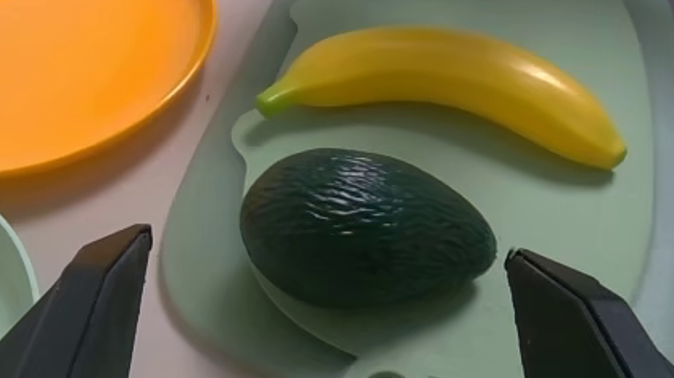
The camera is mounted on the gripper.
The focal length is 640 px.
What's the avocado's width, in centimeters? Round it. 5
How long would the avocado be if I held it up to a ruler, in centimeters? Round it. 9
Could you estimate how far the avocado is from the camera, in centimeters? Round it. 20
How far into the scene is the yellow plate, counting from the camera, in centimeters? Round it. 35
